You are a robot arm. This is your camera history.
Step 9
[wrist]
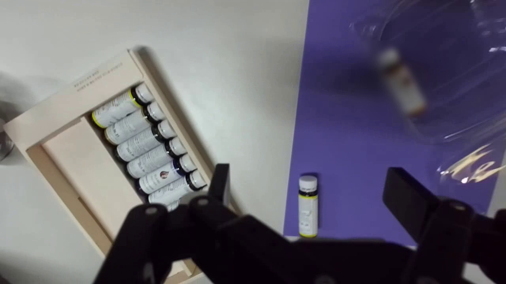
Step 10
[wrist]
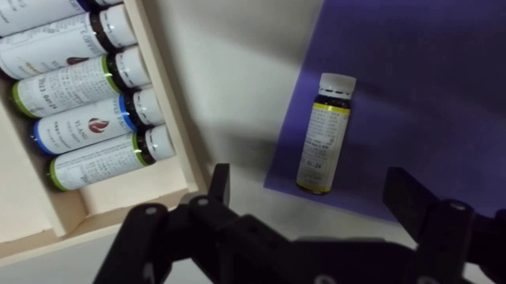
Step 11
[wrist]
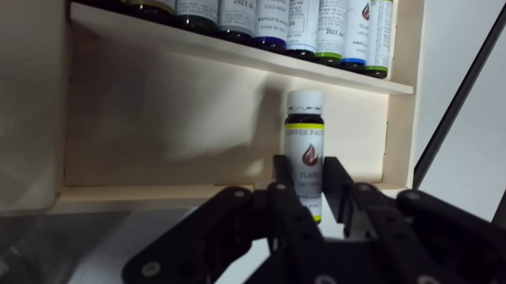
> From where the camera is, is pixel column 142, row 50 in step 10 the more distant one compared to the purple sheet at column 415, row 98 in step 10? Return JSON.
{"value": false}
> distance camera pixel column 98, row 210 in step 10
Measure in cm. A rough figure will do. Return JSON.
{"value_cm": 20}
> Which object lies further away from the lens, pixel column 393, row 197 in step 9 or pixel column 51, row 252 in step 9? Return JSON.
{"value": "pixel column 51, row 252 in step 9"}
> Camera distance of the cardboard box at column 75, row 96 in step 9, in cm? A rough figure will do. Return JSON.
{"value_cm": 33}
